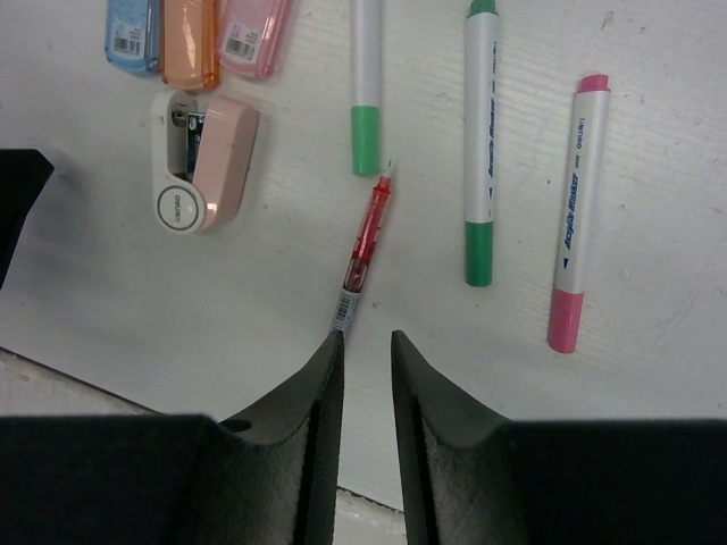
How far in front of the end effector tip, along its axis, is the red pen located at (369, 229)? Roughly is fine. Say it as you would aloud. seven centimetres
Verify: TCP axis passes within 1 centimetre of the red pen located at (369, 229). no
